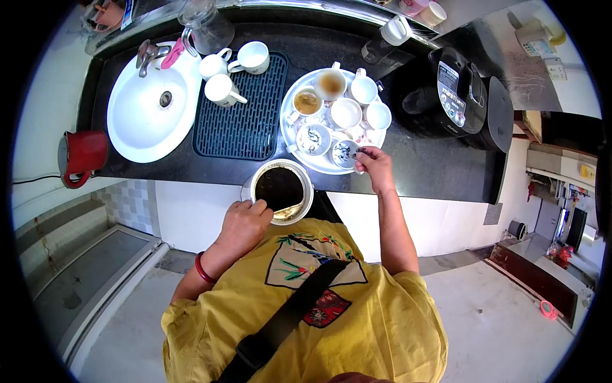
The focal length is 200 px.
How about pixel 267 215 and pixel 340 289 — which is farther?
pixel 267 215

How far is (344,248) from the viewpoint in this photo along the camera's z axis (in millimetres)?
372

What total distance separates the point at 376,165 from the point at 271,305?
34.8 centimetres

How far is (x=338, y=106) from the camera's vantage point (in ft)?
1.493

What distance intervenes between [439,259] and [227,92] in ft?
6.139

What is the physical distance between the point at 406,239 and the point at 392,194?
0.107 metres

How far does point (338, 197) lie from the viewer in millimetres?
1282

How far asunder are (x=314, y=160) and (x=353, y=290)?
384 millimetres

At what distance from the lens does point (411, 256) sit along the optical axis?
37.5cm

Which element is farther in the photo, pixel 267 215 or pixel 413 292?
pixel 267 215

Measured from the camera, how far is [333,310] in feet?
0.647

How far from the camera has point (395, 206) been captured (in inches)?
15.76

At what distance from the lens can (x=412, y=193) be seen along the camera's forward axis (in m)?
0.628

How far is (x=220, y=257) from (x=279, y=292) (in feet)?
0.482

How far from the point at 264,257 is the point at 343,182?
0.372 meters

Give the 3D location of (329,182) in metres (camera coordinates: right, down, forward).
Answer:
(0.053, -0.030, 0.580)

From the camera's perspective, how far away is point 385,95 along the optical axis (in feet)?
1.750

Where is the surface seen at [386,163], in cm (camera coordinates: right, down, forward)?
(16.9, -6.6, 41.7)

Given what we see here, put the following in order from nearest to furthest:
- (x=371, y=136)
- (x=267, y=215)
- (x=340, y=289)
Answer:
(x=340, y=289), (x=267, y=215), (x=371, y=136)

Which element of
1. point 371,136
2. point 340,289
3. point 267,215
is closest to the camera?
point 340,289

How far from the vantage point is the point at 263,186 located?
18.83 inches

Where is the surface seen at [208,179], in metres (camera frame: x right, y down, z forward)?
(-0.308, -0.037, 0.523)

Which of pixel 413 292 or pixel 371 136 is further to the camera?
pixel 371 136
